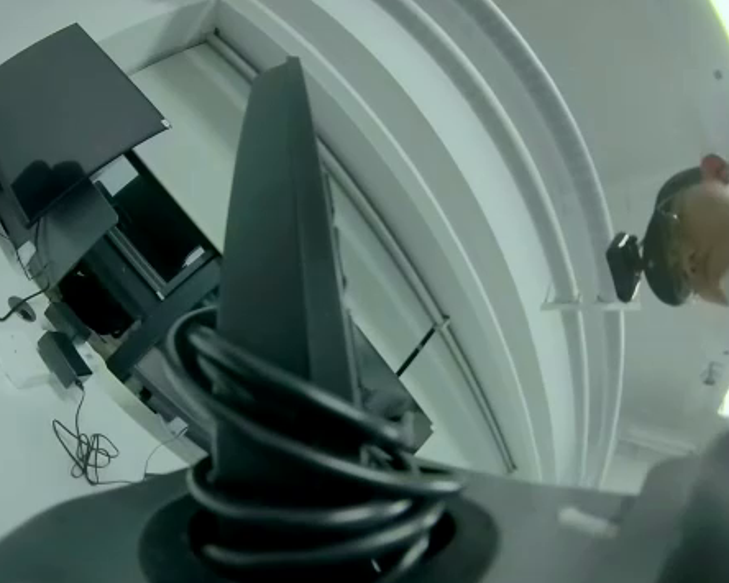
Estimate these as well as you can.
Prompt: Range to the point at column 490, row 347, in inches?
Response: Looks like 50.8 in.

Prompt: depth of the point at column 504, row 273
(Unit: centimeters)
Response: Looks like 119.5 cm.

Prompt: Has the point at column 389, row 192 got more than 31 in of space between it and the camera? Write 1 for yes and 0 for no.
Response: 1

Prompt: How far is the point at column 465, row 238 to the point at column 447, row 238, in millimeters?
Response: It's about 145 mm.

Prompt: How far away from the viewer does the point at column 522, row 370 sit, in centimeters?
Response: 146.4 cm, roughly.

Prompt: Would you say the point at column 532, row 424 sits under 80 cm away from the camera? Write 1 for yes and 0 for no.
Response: 0

